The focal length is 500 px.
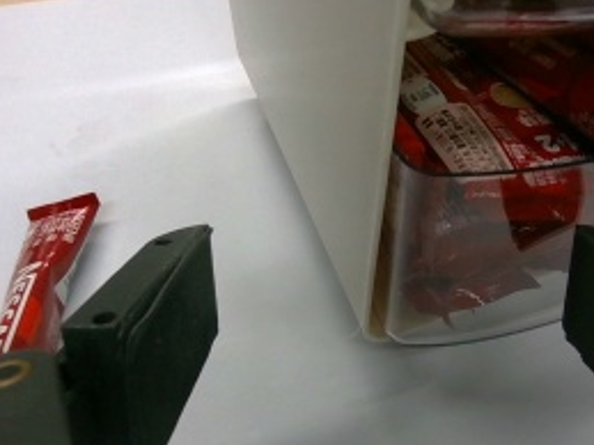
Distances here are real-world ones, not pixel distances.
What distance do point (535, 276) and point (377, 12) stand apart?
8.0 centimetres

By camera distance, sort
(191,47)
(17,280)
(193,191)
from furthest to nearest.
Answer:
(191,47) > (193,191) > (17,280)

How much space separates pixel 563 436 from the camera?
127 millimetres

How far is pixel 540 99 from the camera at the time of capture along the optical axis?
0.398 feet

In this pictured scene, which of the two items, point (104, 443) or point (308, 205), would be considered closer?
point (104, 443)

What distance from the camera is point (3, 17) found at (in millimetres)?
318

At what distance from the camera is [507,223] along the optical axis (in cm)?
10.1

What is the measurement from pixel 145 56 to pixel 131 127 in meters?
0.066

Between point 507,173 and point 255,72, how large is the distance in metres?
0.128

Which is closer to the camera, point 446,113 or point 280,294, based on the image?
point 446,113

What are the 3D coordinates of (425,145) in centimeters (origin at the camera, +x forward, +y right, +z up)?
(10.2, 2.7, 1.6)

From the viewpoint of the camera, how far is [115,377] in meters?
0.067

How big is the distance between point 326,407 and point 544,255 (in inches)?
2.82

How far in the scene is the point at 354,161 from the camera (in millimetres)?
101

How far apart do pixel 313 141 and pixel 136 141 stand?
12.0 cm

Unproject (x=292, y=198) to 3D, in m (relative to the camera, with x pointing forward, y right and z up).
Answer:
(0.196, -0.001, 0.009)

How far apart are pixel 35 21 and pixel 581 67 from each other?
309mm

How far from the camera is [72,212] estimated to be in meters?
0.181

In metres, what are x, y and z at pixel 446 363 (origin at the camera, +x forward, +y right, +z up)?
(0.144, 0.044, -0.042)

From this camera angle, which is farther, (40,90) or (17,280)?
(40,90)

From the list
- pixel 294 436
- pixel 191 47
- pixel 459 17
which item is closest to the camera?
pixel 459 17

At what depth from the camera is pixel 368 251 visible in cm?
10.6

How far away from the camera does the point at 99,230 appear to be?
0.190 metres
